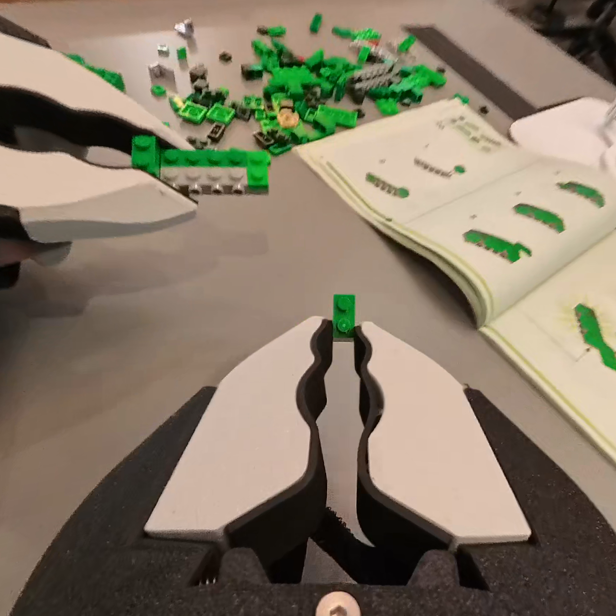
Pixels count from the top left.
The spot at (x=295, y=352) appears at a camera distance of eleven centimetres.
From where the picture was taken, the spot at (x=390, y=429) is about eight centimetres away.
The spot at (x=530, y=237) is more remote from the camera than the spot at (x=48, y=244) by eight centimetres.
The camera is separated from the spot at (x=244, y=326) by twenty-one centimetres.
